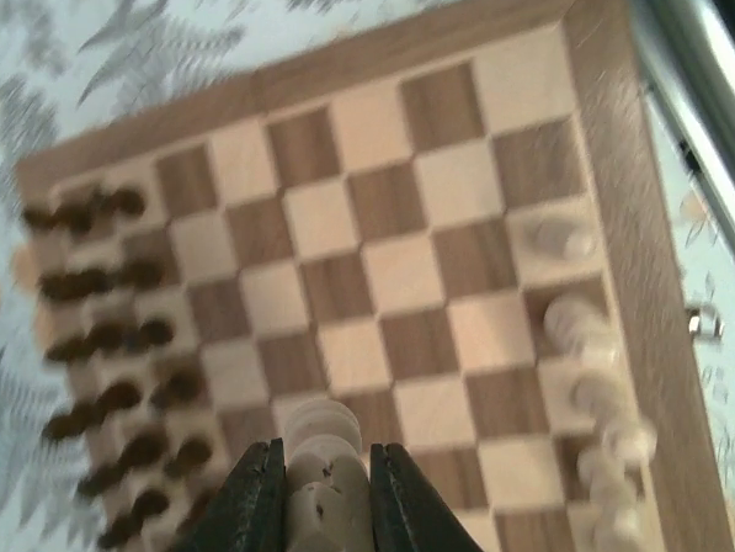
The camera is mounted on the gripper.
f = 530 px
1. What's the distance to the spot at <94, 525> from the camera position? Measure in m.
0.307 metres
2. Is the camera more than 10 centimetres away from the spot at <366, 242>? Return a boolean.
True
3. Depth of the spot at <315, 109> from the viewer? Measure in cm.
22.4 centimetres
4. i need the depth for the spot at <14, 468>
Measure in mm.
315 millimetres
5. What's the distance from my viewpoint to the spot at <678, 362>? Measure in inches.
8.4 inches
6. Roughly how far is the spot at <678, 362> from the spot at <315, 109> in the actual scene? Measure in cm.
17.4 centimetres
